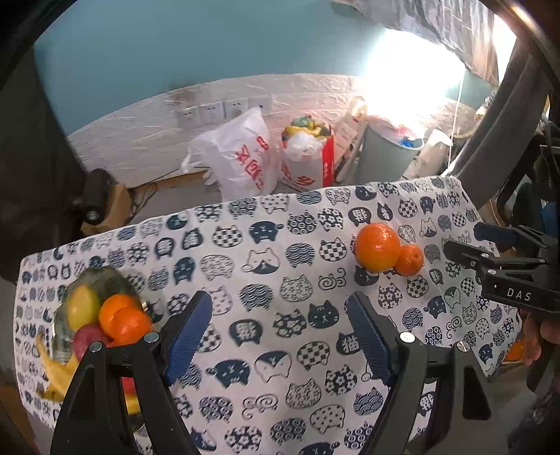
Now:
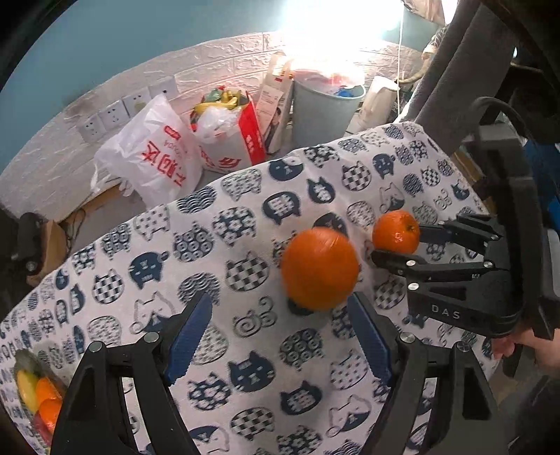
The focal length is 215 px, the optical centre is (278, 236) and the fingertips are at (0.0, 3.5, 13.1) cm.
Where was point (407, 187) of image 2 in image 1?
[440, 223]
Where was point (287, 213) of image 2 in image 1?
[362, 221]
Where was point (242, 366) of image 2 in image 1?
[318, 308]
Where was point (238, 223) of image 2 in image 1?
[333, 218]
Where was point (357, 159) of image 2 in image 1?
[410, 196]
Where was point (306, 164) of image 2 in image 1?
[378, 193]
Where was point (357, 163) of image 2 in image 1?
[409, 199]
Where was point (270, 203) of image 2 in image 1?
[353, 212]
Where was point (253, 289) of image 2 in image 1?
[335, 261]
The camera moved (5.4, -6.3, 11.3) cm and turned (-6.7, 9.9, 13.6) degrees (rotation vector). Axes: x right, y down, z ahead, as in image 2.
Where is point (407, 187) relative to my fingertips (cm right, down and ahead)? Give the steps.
Match in image 1: (440, 223)
Lens distortion: too large to triangulate
Depth ≈ 26.0 cm
Right of the camera ≈ 18.3 cm
Down from the camera ≈ -6.9 cm
Offset = (right, down, depth) - fingertips = (18.3, -6.9, 26.0) - (0.0, 3.5, 13.1) = (18.3, -10.4, 12.9) cm
Is that point where the fingertips would close? no
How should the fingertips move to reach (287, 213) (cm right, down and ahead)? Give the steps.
Match in image 1: (362, 221)
Lens distortion: too large to triangulate
Depth ≈ 22.1 cm
Right of the camera = (x - centre x) · depth / focal length = (287 - 278) · 22.1 / 215 = 0.9 cm
Down from the camera = (y - centre y) · depth / focal length = (213 - 236) · 22.1 / 215 = -2.4 cm
Offset = (right, down, depth) - fingertips = (0.9, -2.4, 22.1) - (0.0, 3.5, 13.1) = (0.9, -5.9, 9.0) cm
Is that point where the fingertips would close? no
